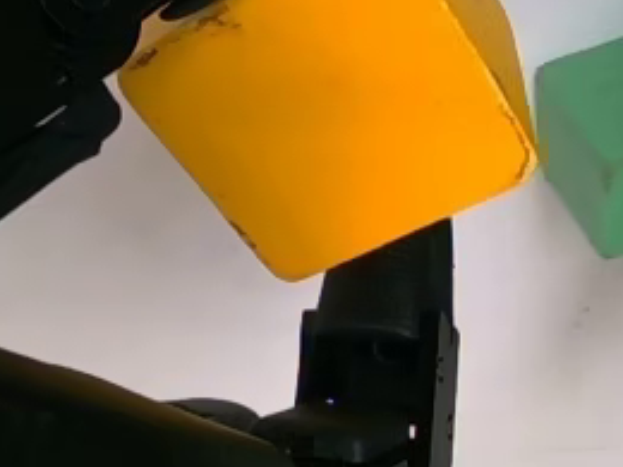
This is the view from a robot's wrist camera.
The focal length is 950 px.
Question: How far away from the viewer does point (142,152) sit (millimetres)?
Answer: 300 millimetres

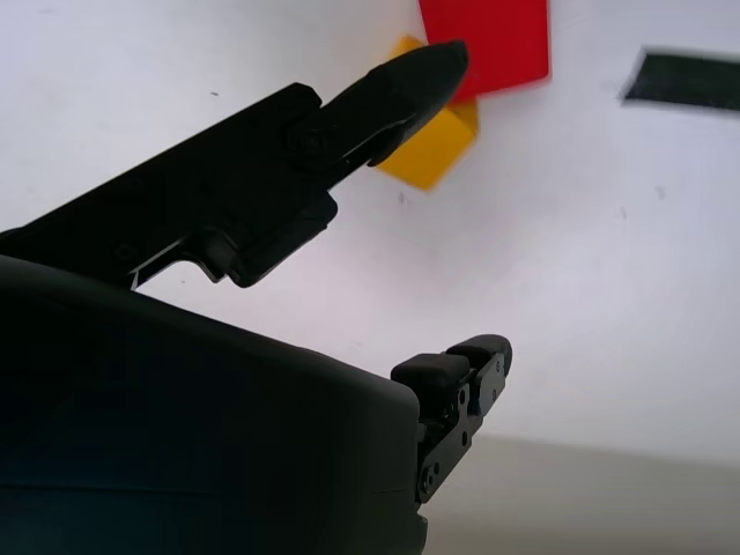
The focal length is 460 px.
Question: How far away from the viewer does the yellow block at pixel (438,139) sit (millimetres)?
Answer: 218 millimetres

